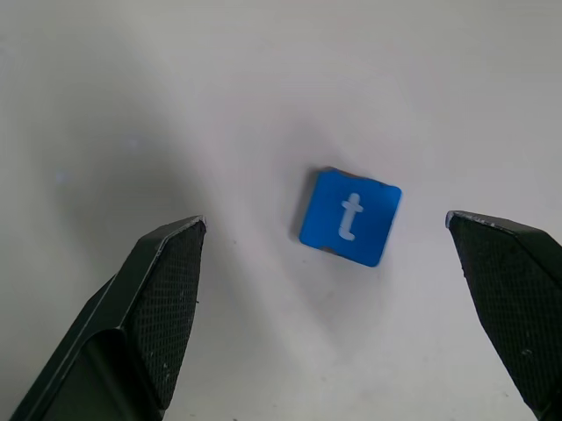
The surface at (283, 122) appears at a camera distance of 5.9 inches.
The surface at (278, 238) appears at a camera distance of 5.7 inches.
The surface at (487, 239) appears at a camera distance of 3.3 inches.
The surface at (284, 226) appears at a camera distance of 5.7 inches.
